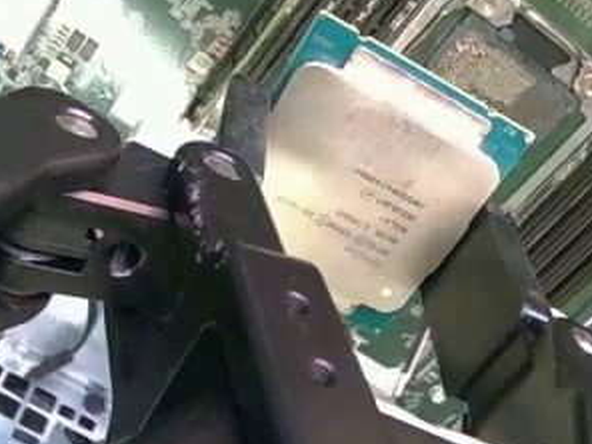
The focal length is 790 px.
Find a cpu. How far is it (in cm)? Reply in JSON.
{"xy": [373, 199], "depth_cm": 14.4}
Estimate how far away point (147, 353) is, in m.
0.102
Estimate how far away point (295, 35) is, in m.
0.264
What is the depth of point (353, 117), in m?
0.136
